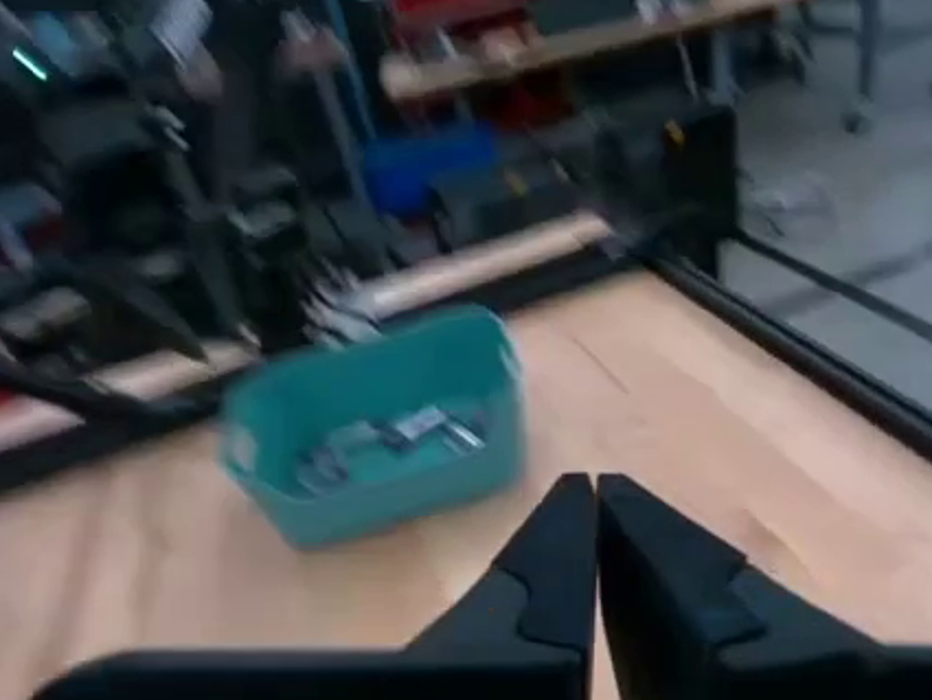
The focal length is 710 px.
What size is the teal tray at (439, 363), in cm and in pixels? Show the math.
True span ~ 18.9 cm
Opposite edges: (230, 472), (519, 389)
Span in the image = sqrt((519 - 230)**2 + (472 - 389)**2) = 301 px
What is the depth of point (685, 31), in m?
2.885
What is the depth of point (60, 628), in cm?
45.8
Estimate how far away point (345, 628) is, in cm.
41.5
